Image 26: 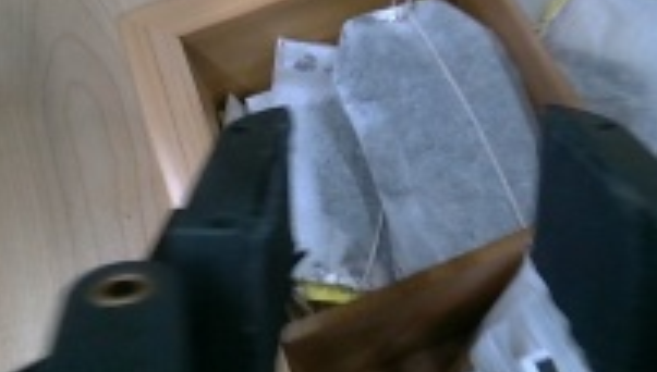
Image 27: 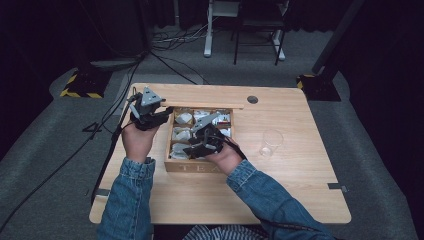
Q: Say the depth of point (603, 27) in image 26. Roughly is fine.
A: ~0.16 m
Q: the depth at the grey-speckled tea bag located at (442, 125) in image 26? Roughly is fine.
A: ~0.14 m
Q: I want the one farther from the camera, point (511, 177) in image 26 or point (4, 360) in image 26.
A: Point (4, 360) in image 26
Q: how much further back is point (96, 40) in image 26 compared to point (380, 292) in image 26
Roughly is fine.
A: ~0.12 m
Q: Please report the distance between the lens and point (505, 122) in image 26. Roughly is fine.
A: ~0.15 m
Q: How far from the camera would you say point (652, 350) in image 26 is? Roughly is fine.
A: ~0.07 m
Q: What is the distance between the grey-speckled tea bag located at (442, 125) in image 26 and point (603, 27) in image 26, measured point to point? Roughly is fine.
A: ~0.05 m
